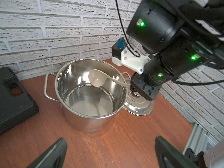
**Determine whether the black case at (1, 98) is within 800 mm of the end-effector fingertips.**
Yes

